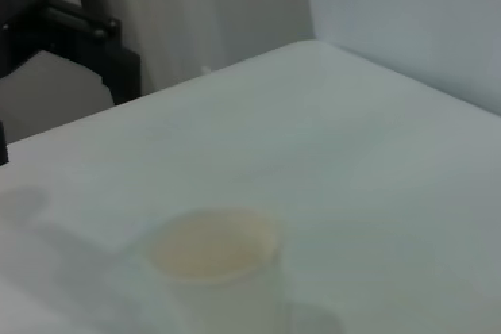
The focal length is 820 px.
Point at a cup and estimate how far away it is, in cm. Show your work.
Pixel: (214, 257)
Edge pixels: (170, 302), (283, 294)
Apparent span = √((283 − 170)² + (302 − 294)²) = 113 px
Real span ≈ 6.0 cm
Depth = focal length × real span ÷ apparent span = 820 × 6.0 ÷ 113 = 43.5 cm
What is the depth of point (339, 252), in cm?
55.5
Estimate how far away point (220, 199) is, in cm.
63.7
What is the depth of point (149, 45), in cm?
195.7
